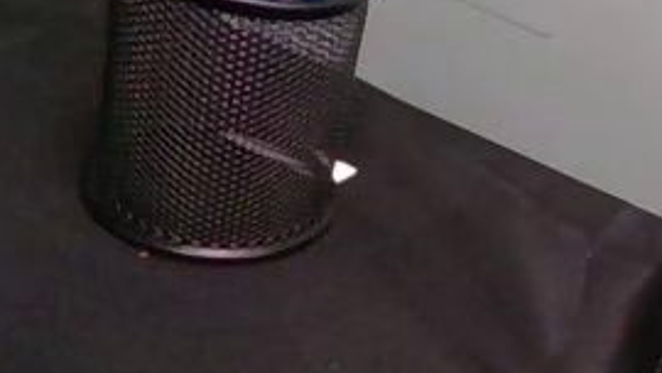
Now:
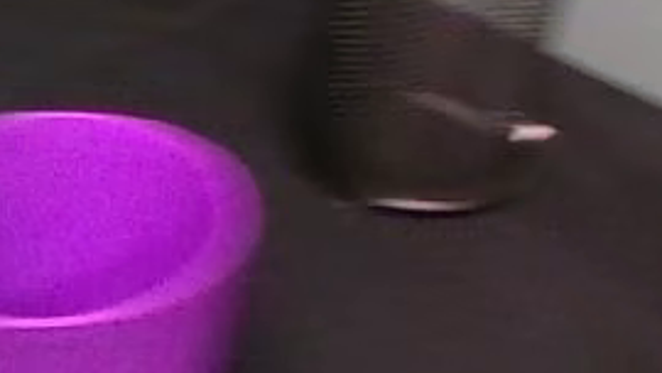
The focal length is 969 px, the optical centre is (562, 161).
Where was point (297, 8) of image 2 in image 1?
[102, 44]
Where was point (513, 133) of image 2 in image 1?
[317, 175]
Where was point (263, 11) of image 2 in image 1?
[63, 47]
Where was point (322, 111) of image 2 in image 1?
[111, 157]
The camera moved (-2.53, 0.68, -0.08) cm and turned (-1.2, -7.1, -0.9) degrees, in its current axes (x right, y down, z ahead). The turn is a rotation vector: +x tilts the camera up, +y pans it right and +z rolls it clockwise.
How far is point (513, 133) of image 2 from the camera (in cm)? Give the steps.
Same point in image 1: (317, 175)
Lens distortion: small
Corrected for the turn = (317, 175) rotated by (1.2, 7.1, 0.9) degrees = (441, 152)
Shift in x = 441 - 513 = -72 px
Pixels from centre = 441 - 562 = -121 px
Depth = (focal length * move right - pixels from centre * move ahead) / shift = (969 * (-2.53) - (-121) * (-0.08)) / (-72) = (-2451.57 - 9.68) / (-72) = -2461.25 / (-72) = 34.2 cm
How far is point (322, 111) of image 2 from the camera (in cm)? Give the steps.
Same point in image 1: (111, 157)
Lens distortion: small
Corrected for the turn = (111, 157) rotated by (1.2, 7.1, 0.9) degrees = (250, 132)
Shift in x = 250 - 322 = -72 px
Pixels from centre = 250 - 562 = -312 px
Depth = (focal length * move right - pixels from centre * move ahead) / shift = (969 * (-2.53) - (-312) * (-0.08)) / (-72) = (-2451.57 - 24.96) / (-72) = -2476.53 / (-72) = 34.4 cm
